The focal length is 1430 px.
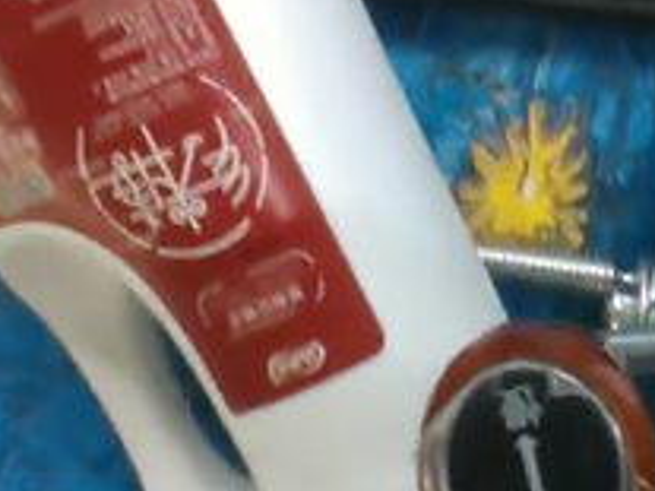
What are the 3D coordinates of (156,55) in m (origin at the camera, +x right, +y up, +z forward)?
(-0.041, 0.047, 0.367)

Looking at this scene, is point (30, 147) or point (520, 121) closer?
point (30, 147)

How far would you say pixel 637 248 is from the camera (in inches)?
18.68

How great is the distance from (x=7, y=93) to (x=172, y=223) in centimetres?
5.2

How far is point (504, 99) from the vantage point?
0.472 metres

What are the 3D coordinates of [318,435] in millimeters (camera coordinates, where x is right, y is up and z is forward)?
(-2, -50, 387)

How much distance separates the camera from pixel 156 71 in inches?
14.48

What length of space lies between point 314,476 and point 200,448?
7.6 cm

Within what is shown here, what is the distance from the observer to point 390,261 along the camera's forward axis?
1.258 feet

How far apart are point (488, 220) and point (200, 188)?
0.453 ft

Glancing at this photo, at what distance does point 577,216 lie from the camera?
477mm

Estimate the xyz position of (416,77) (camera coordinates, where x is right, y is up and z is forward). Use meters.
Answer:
(0.029, 0.056, 0.475)

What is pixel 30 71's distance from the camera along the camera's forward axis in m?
0.376

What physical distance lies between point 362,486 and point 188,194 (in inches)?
3.58

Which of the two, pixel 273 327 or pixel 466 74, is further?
pixel 466 74

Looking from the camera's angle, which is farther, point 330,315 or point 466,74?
point 466,74

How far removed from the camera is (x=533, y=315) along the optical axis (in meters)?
0.486

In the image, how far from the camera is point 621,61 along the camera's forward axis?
0.464 meters

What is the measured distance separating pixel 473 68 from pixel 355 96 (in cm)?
9.5

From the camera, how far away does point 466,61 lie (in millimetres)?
471

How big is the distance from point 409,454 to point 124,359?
0.098m
